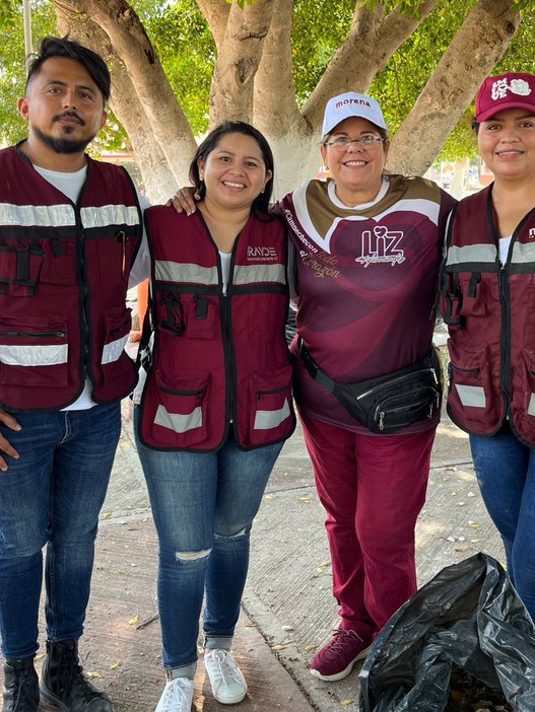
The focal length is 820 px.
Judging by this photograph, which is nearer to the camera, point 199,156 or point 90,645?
point 199,156

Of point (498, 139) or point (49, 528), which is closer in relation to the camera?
point (498, 139)

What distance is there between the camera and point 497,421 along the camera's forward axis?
263 cm

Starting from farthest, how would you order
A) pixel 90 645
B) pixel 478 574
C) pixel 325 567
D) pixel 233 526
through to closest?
pixel 325 567 → pixel 90 645 → pixel 233 526 → pixel 478 574

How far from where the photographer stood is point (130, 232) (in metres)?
2.87

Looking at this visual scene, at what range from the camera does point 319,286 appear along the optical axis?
113 inches

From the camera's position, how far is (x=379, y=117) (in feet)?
9.28

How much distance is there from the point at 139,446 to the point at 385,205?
47.0 inches

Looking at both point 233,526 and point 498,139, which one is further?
point 233,526

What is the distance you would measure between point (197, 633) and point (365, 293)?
4.66ft

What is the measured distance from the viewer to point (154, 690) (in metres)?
3.32

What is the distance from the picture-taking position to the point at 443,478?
5544mm

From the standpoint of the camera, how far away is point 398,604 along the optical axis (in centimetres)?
311

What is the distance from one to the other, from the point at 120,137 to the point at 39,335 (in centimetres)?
925

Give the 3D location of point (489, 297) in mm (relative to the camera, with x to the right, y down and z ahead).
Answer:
(711, -188, 2594)

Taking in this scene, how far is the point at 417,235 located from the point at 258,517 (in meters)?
2.67

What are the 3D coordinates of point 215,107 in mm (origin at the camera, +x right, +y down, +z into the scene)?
(-396, -1907, 6173)

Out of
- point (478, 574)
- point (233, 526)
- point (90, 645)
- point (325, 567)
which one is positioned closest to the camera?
point (478, 574)

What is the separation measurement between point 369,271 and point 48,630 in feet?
5.96

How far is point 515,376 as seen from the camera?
2571 millimetres

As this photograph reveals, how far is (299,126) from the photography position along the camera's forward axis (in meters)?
6.47

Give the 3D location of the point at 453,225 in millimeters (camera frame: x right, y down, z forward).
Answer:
(626, -441, 2720)

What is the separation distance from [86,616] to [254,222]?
6.79 feet
